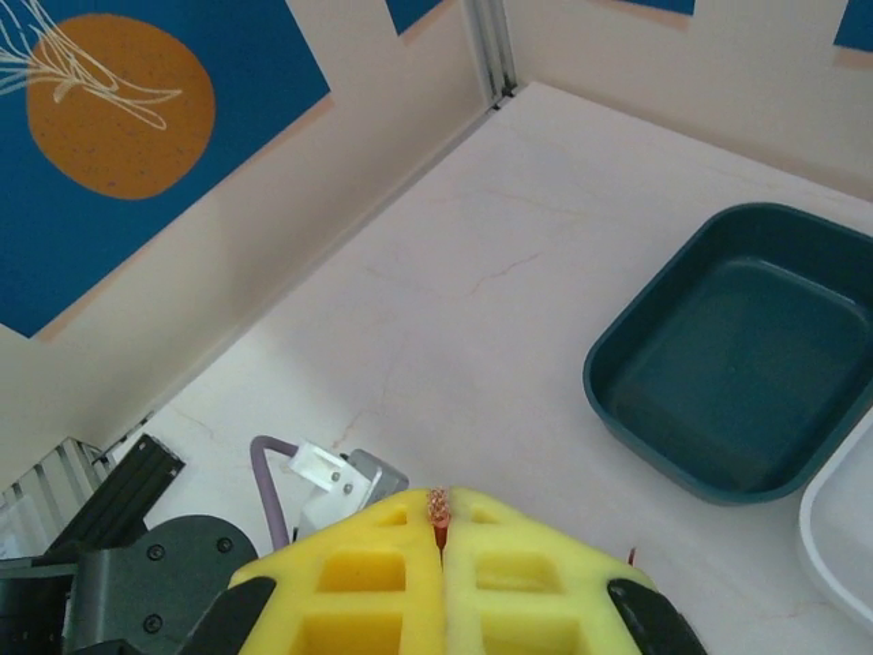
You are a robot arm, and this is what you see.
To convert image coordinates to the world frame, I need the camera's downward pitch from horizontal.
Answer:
55°
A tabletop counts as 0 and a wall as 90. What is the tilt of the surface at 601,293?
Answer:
0°
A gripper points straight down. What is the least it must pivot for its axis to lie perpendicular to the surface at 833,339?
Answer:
1°
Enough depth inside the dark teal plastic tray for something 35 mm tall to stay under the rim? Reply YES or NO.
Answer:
YES
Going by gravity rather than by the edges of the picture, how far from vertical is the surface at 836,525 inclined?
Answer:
87°
